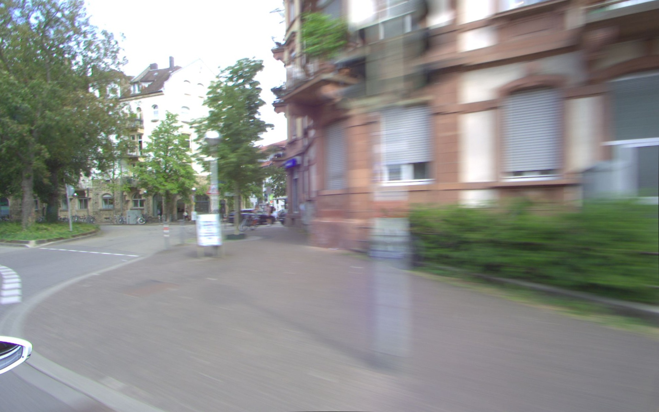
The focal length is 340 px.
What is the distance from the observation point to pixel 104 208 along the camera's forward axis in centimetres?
4528

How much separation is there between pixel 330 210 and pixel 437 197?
11.0 ft

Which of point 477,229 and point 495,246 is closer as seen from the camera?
point 495,246

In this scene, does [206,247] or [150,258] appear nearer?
[150,258]

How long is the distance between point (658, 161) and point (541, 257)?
4541 millimetres

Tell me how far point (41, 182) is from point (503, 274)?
27394mm

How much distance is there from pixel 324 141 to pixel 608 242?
8.03m

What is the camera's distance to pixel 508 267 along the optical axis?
5.35m

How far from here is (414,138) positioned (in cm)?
892

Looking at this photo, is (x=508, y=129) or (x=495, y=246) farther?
(x=508, y=129)

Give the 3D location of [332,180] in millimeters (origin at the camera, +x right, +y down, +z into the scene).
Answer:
(88, -985, 10766)

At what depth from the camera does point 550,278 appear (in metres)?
4.78

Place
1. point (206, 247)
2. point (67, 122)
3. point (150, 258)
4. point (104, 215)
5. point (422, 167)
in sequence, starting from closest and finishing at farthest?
point (422, 167), point (150, 258), point (206, 247), point (67, 122), point (104, 215)

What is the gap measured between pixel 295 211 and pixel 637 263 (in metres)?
19.7

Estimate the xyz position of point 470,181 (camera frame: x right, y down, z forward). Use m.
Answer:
(3.46, -0.73, 8.31)

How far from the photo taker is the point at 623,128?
707cm

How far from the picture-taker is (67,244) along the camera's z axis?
14.9 m

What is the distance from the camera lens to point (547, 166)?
25.2ft

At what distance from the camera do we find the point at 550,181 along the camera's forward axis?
292 inches

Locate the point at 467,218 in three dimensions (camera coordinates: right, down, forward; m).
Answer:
(2.39, 0.10, 5.84)

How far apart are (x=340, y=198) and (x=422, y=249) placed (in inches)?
147

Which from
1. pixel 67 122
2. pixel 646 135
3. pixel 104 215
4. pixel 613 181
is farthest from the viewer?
pixel 104 215

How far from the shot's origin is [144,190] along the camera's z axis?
1702 inches
